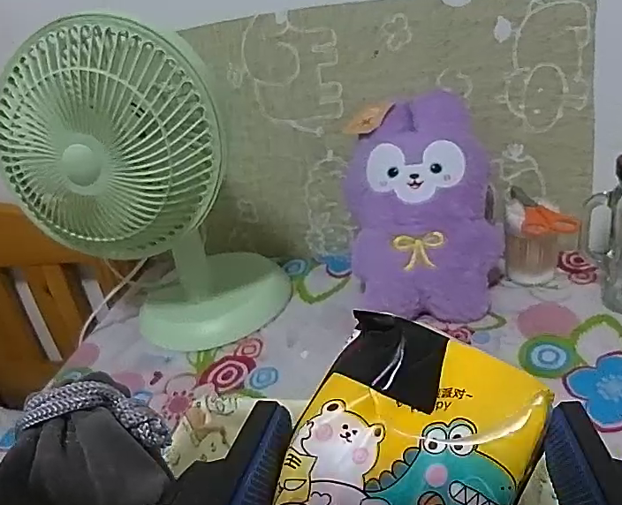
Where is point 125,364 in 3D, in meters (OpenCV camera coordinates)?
(-0.190, 0.109, 0.522)

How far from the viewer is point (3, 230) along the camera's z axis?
742 millimetres

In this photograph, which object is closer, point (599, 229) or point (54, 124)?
point (54, 124)

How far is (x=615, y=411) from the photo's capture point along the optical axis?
0.341 metres

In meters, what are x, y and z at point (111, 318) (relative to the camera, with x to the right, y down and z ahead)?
(-0.237, 0.074, 0.609)

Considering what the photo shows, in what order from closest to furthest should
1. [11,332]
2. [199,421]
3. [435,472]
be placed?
[435,472]
[199,421]
[11,332]

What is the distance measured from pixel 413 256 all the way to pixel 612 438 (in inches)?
9.02

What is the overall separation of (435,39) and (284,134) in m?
0.195

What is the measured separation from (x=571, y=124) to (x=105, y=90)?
44.2 centimetres

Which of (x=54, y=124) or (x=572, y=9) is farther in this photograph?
(x=572, y=9)

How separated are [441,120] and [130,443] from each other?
0.450 m

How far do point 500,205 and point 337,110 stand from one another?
20.1 centimetres

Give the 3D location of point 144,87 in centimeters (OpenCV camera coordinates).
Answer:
(-12.6, -12.0, 37.7)

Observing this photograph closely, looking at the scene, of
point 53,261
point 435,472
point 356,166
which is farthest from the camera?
point 53,261

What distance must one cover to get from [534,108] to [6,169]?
515 mm

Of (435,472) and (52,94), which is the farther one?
(52,94)

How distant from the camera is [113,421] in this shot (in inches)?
5.19

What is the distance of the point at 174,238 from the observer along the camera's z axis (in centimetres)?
47.0

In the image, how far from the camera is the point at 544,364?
40.8 centimetres

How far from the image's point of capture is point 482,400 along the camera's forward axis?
0.325 feet

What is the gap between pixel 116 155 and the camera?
0.394 metres

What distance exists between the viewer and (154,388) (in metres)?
0.479

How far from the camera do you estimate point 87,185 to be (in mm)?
407
